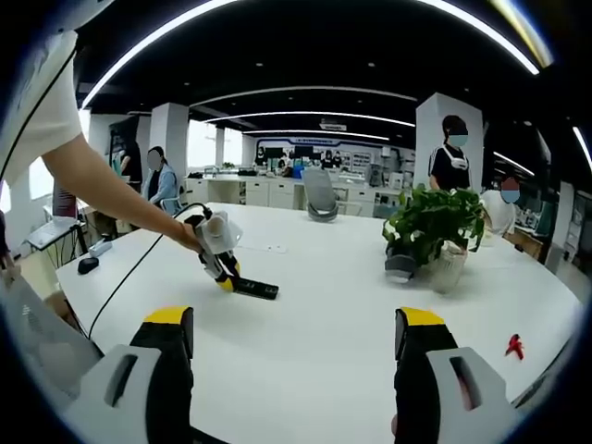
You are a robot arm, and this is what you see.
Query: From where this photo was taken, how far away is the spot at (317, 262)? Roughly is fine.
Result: That's 0.61 metres.
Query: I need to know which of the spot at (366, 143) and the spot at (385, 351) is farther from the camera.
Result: The spot at (366, 143) is further away.
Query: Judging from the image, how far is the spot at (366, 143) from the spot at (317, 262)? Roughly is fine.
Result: Close to 4.94 metres.
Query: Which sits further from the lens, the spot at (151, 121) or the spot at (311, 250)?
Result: The spot at (151, 121), it's more distant.
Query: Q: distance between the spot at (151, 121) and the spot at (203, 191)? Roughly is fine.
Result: About 2.86 metres, straight-line.
